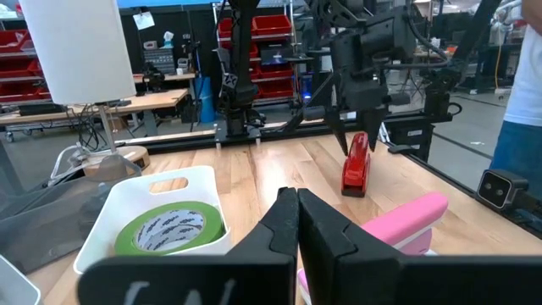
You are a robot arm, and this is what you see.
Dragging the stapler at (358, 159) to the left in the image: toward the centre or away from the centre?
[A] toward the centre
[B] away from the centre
[A] toward the centre
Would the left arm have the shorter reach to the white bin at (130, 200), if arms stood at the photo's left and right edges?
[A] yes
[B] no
[A] yes
